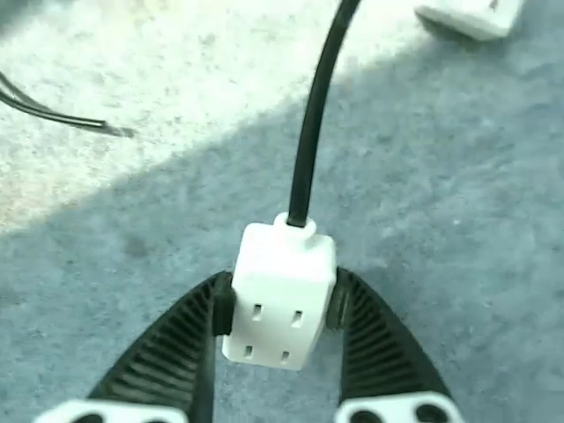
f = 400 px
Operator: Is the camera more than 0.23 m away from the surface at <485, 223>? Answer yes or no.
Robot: No
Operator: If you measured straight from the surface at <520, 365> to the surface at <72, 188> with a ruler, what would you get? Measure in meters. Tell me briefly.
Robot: They're about 0.211 m apart.
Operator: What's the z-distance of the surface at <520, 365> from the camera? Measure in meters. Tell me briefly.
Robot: Roughly 0.173 m.
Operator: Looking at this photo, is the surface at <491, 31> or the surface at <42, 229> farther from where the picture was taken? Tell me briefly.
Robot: The surface at <42, 229> is further away.
